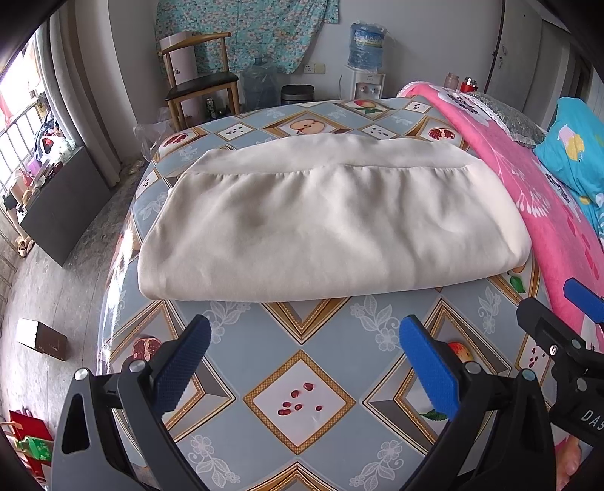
<question>What's the spatial distance between the surface at (308, 346) and the surface at (268, 151)?</question>
<answer>0.26 m</answer>
<question>So how far away from us is the surface at (268, 151) in this picture?</question>
<answer>0.31 m</answer>
<question>So how far away from us is the surface at (244, 252) in this picture?</question>
<answer>0.22 m</answer>
<question>I need to know: is the surface at (182, 284) over 0.09 m from the camera? True or false?</question>
<answer>true</answer>
